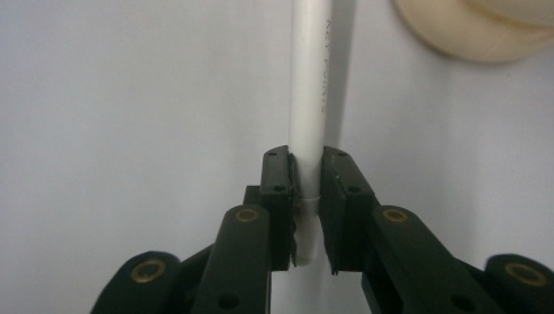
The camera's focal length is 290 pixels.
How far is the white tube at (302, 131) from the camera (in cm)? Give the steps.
Physical size ≈ 1.0 cm
Edges: (289, 131), (323, 132)
Apparent size = sqrt((323 - 289)^2 + (132 - 131)^2) = 34 px
Distance from the camera = focal length * physical size / apparent size = 290 * 1.0 / 34 = 8.5 cm
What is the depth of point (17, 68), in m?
0.143
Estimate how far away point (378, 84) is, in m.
0.151
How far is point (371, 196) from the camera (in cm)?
7.1
